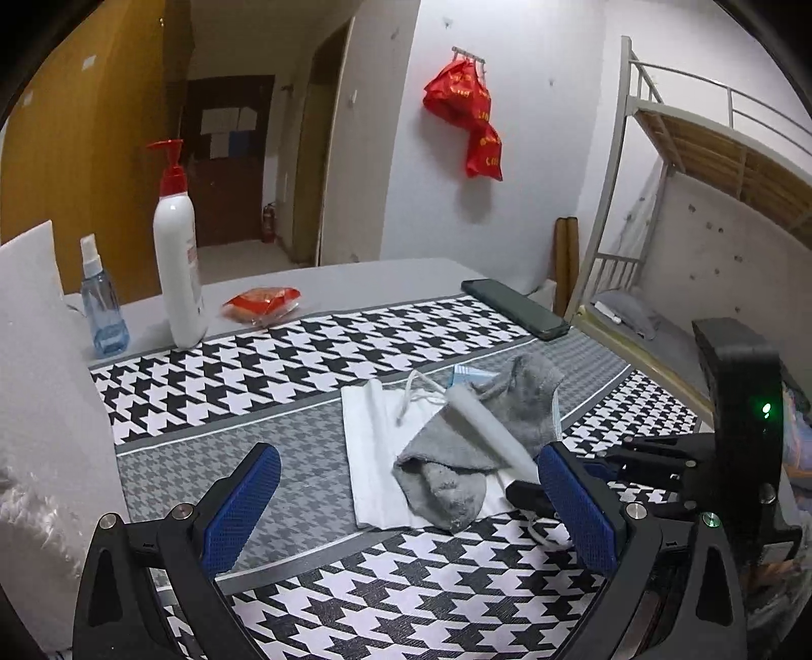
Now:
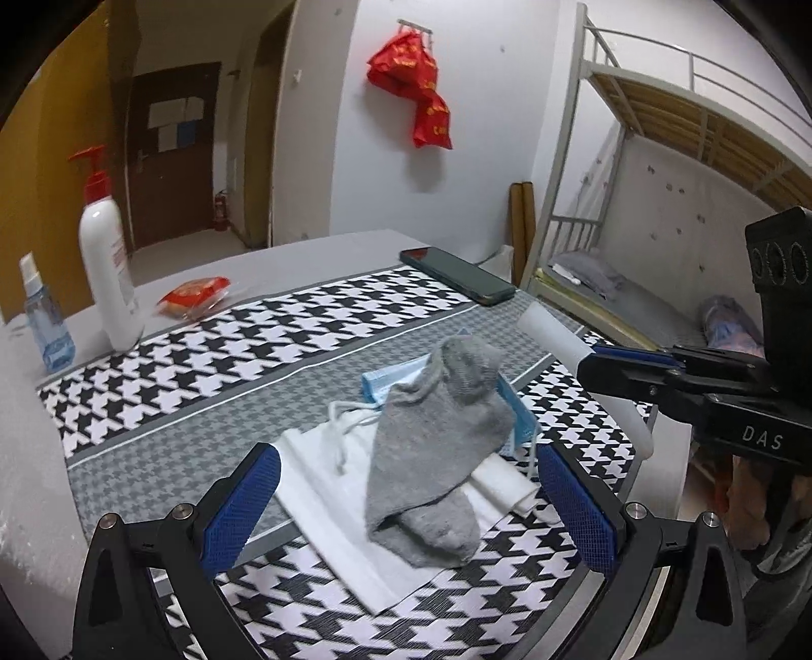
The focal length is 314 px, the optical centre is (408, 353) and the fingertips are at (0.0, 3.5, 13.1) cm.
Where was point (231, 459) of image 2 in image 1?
[307, 466]
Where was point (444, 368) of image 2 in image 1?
[511, 378]
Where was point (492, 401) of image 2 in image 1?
[540, 423]
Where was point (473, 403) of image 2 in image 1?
[525, 419]
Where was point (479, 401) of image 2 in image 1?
[530, 420]
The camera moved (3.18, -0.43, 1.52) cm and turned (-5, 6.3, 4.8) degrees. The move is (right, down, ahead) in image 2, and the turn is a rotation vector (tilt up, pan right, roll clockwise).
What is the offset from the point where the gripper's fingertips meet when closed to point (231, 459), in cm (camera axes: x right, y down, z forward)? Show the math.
Match in image 1: (307, 466)
Lens distortion: too large to triangulate
Depth ≈ 16.2 cm
Right of the camera ≈ -10.9 cm
Down from the camera ≈ 6.5 cm
Offset = (right, down, depth) − fingertips = (-10.9, 6.5, 16.2) − (0.0, 3.5, 13.1) = (-10.9, 3.0, 3.1) cm
Between the fingers? no
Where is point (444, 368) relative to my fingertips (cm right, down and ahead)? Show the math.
Match in image 1: (511, 378)
Lens distortion: too large to triangulate
Depth ≈ 20.1 cm
Right of the camera = (x − centre x) × depth ÷ focal length = (444 − 408) × 20.1 ÷ 314 = 2.3 cm
Down from the camera = (y − centre y) × depth ÷ focal length = (368 − 353) × 20.1 ÷ 314 = 1.0 cm
Offset = (right, down, depth) − fingertips = (2.3, 1.0, 20.1) − (0.0, 3.5, 13.1) = (2.3, -2.5, 7.0) cm
Between the fingers? no
